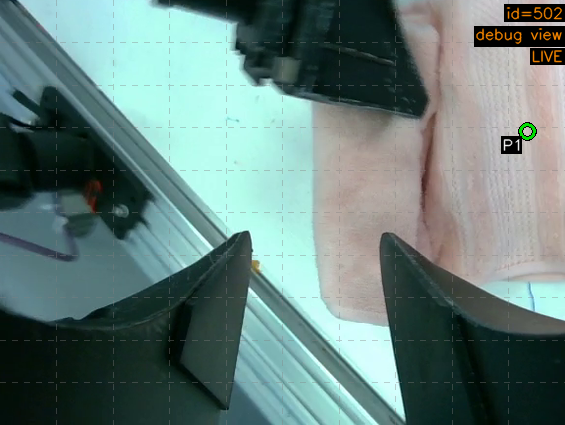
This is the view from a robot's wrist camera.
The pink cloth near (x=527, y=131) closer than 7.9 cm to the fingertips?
No
